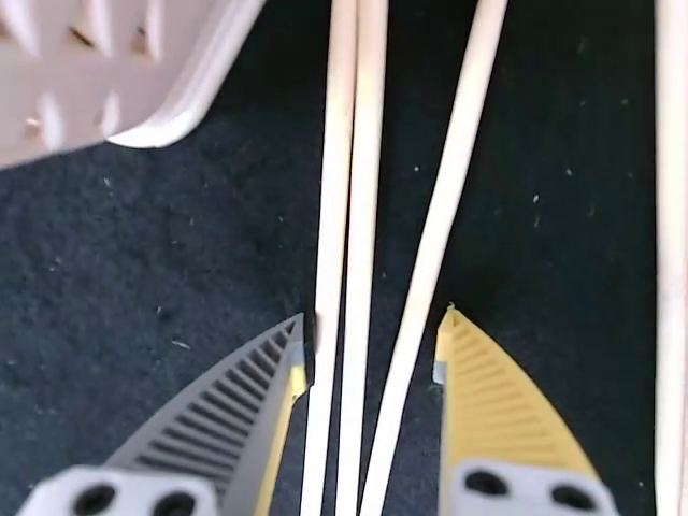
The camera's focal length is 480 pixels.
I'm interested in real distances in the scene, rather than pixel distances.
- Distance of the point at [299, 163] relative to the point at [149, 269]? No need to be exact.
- They're about 5 cm apart.
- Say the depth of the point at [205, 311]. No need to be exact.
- 13 cm or so.
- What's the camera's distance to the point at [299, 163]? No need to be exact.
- Roughly 12 cm.
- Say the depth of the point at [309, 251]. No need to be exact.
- 12 cm from the camera.
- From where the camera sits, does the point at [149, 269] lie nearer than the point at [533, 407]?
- no
